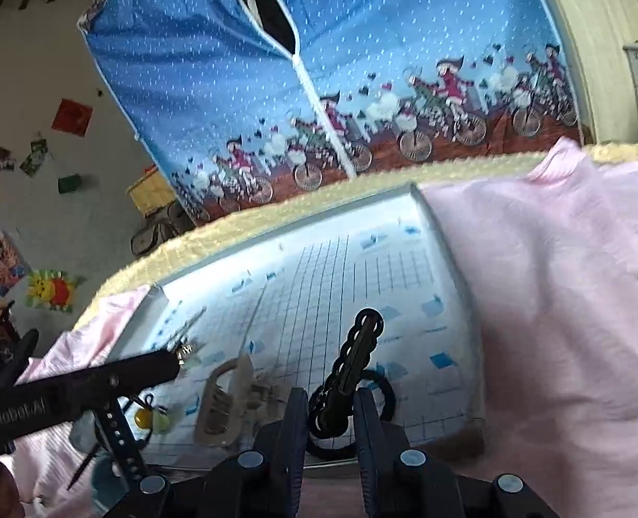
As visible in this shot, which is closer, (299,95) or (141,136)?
(299,95)

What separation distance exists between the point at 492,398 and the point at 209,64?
116.4 cm

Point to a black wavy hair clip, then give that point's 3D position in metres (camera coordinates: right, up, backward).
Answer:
[355, 353], at (0.014, -0.037, -0.121)

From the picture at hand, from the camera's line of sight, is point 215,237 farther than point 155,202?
No

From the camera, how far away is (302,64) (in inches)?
32.77

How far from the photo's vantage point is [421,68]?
0.737 metres

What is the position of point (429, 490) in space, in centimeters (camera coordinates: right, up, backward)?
(2.6, -5.2, -5.6)

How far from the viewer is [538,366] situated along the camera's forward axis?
0.403 feet

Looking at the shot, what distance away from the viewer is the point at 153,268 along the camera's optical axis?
519mm

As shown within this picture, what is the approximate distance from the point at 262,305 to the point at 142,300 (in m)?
0.203

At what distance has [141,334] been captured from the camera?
0.346m

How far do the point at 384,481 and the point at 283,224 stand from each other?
297 mm

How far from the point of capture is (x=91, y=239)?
188.9 centimetres

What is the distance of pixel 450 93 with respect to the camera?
75.2 centimetres

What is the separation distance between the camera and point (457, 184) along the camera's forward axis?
309 millimetres

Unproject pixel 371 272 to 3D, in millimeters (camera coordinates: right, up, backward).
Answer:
(42, -11, -252)

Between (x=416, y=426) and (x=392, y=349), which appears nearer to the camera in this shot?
(x=416, y=426)

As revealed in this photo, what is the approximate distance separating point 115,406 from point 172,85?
46.89 inches
